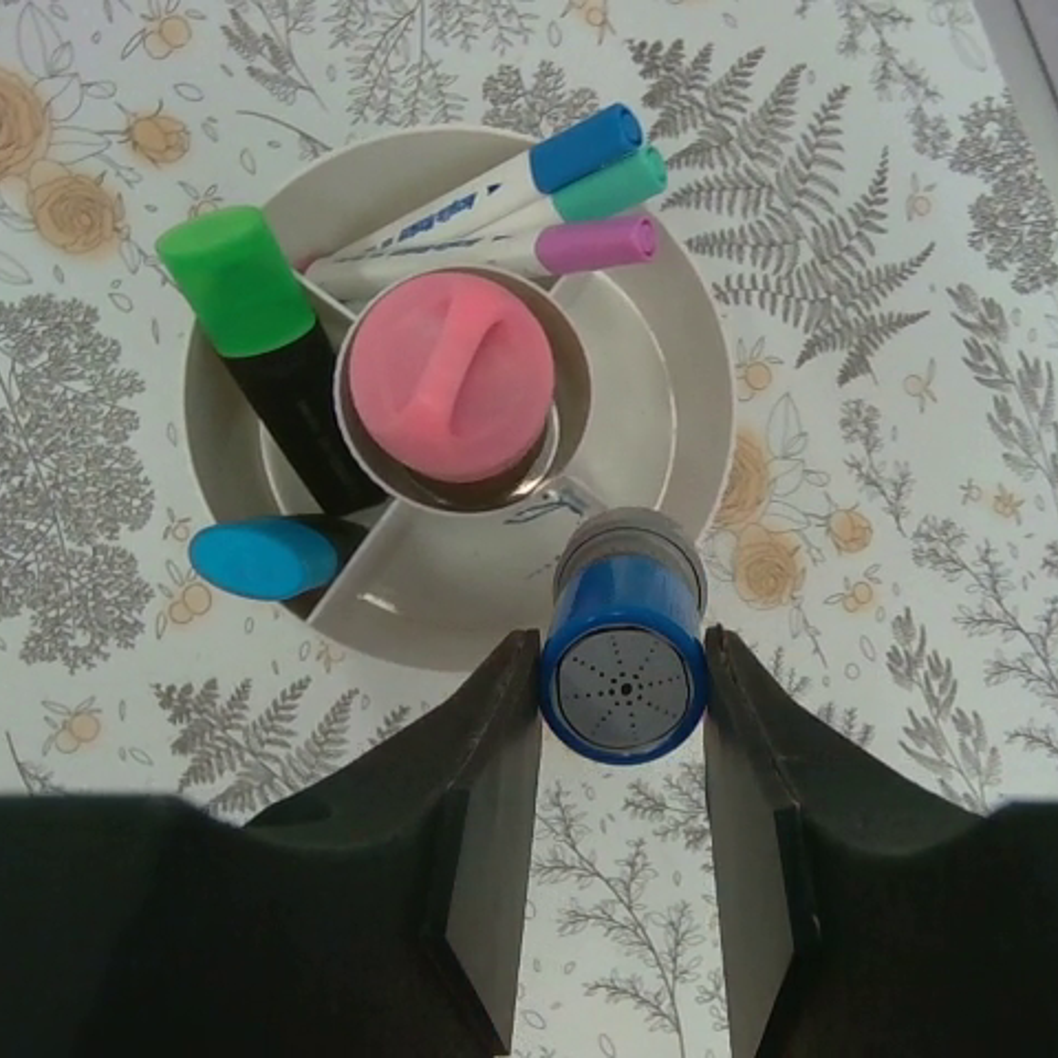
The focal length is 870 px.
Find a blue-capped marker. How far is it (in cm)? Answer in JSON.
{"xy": [605, 137], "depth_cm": 21.7}
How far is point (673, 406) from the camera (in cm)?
31.0
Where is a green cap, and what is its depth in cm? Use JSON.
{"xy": [228, 265], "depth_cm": 20.7}
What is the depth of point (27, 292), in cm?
30.1
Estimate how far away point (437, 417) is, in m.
0.17
